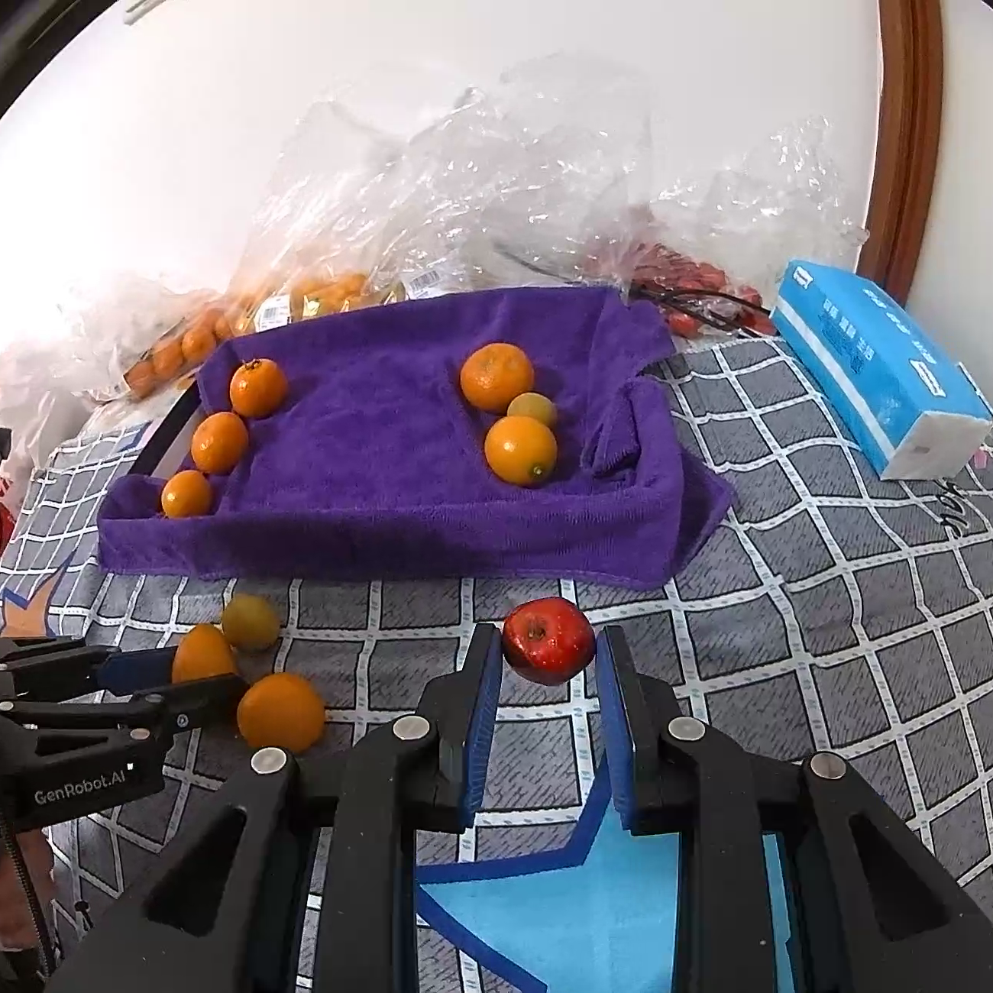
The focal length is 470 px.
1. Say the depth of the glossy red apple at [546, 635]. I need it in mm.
111
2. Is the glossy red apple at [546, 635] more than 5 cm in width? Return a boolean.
False
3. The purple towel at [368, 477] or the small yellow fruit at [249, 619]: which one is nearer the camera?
small yellow fruit
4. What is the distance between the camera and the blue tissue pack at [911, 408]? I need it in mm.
179
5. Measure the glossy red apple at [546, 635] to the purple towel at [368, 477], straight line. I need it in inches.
6.6
